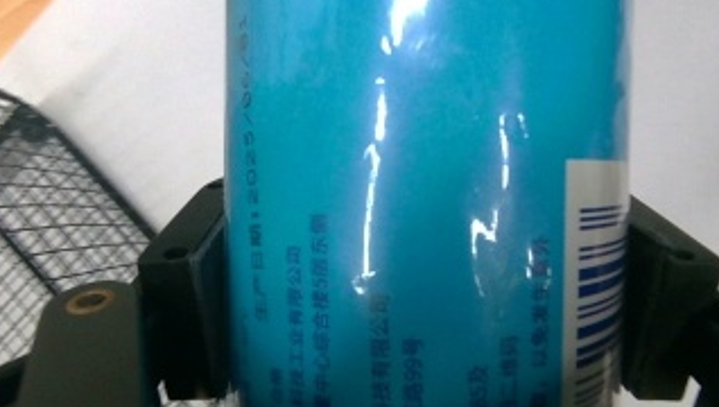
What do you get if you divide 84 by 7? Dividing 84 by 7 gives 12.
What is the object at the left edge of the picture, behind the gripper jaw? A black wire mesh item
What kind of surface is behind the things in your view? There is a plain white surface in the background.
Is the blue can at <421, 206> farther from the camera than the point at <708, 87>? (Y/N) N
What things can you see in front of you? A blue cylindrical container, black gripper jaws, black wire mesh
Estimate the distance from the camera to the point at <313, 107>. Approx. 6.5 cm
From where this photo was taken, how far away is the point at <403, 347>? Approx. 6.2 cm
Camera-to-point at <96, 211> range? Approx. 29.1 cm
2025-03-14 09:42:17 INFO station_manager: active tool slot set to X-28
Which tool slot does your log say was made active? The log says the active tool slot was set to X-28.
